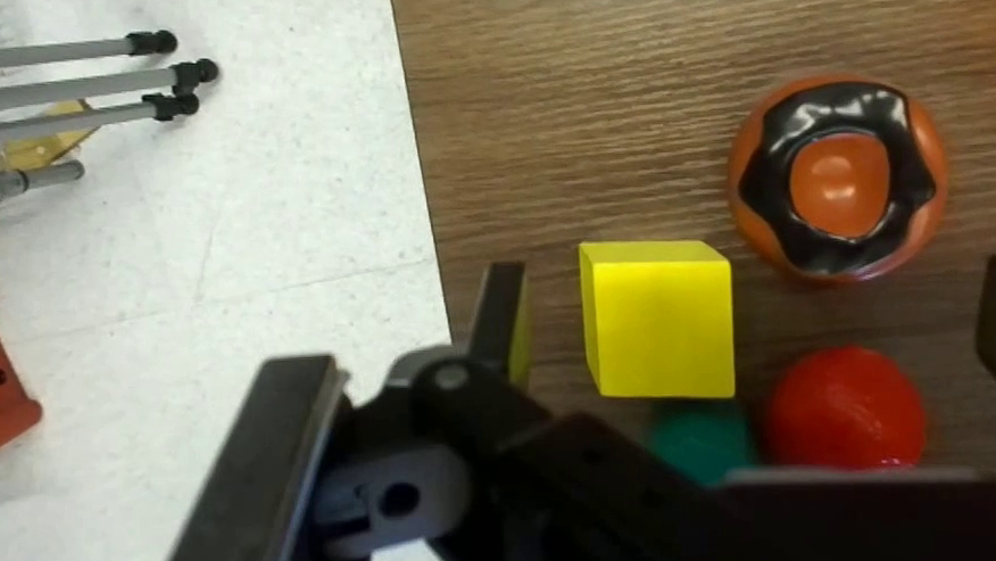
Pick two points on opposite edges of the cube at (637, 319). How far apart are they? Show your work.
Actual span ≈ 4.3 cm
Edges: (584, 319), (732, 319)
Apparent span = 732 - 584 = 148 px
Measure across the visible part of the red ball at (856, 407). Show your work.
Actual span ≈ 4.1 cm
Edges: (769, 404), (923, 411)
Apparent span = √((923 - 769)² + (411 - 404)²) = 154 px
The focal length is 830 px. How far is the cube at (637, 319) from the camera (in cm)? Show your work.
Depth = focal length × actual span / apparent span = 830 × 4.3 / 148 = 24.1 cm
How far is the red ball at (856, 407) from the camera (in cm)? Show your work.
Depth = focal length × actual span / apparent span = 830 × 4.1 / 154 = 22.1 cm
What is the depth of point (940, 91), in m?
0.238
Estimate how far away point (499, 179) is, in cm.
26.4
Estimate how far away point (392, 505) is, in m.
0.112
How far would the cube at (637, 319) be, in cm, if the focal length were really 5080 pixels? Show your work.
Depth = focal length × actual span / apparent span = 5080 × 4.3 / 148 = 147.6 cm
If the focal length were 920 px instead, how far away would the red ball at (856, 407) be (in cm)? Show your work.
Depth = focal length × actual span / apparent span = 920 × 4.1 / 154 = 24.5 cm
